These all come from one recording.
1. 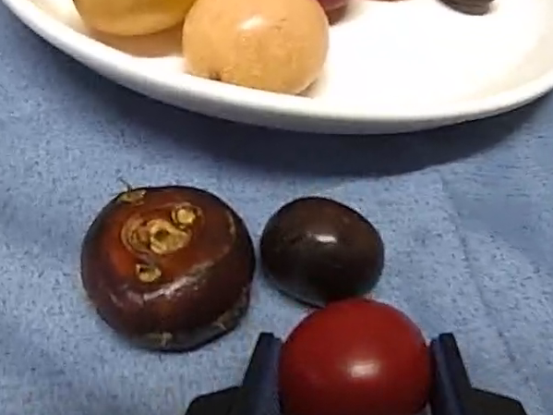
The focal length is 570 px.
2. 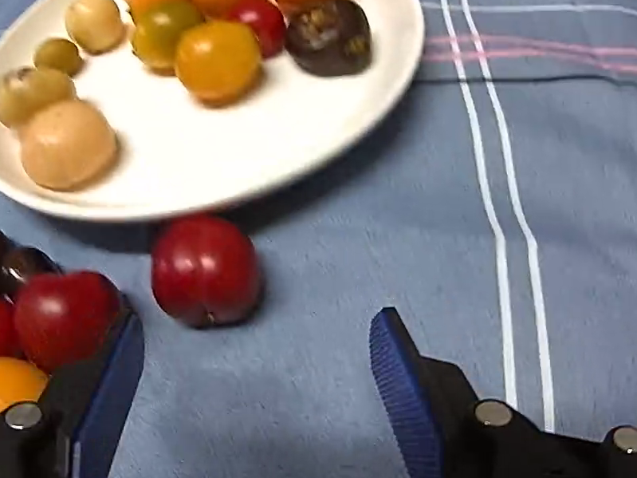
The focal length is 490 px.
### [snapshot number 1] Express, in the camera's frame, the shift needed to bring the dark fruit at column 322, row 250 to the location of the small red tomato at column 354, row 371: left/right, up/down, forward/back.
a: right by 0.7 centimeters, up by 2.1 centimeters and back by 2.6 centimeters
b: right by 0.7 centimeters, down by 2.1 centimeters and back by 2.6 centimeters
b

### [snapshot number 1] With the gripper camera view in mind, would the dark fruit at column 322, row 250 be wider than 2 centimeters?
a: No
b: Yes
b

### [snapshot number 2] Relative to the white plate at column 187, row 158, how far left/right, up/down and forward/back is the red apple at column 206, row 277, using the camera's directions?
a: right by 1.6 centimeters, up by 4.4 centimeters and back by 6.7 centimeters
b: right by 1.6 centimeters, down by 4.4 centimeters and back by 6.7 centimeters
b

